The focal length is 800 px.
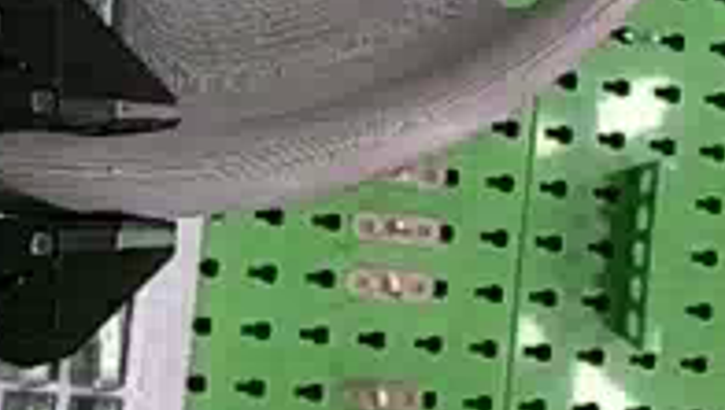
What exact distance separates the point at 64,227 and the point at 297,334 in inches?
23.57

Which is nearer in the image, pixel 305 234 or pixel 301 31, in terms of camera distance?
pixel 301 31

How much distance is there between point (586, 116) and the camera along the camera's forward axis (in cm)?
71.2

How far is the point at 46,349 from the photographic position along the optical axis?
13.2cm

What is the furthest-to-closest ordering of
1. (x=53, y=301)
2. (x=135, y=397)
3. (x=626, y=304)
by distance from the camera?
(x=626, y=304) → (x=135, y=397) → (x=53, y=301)

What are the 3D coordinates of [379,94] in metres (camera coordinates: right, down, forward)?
(0.004, -0.021, 0.149)

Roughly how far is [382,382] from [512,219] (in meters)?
0.18

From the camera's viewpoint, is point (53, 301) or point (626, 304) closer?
point (53, 301)

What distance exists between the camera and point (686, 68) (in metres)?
0.71

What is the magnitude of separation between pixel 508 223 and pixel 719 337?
0.23 meters

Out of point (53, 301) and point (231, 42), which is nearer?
point (53, 301)

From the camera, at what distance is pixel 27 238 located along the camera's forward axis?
0.412ft

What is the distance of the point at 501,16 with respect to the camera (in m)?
0.17

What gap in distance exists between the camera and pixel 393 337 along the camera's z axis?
0.72 metres

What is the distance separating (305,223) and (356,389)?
6.03 inches

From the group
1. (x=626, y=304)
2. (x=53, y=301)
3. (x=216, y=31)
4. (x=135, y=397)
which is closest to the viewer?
(x=53, y=301)

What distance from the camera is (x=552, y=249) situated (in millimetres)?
729

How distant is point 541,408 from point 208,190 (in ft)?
2.10

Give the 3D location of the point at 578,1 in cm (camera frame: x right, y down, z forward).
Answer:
(4.3, -4.0, 15.1)

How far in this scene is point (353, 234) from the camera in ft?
2.36

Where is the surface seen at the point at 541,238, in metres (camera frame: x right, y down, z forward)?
(0.166, 0.031, 0.721)

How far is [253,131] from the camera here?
5.62 inches
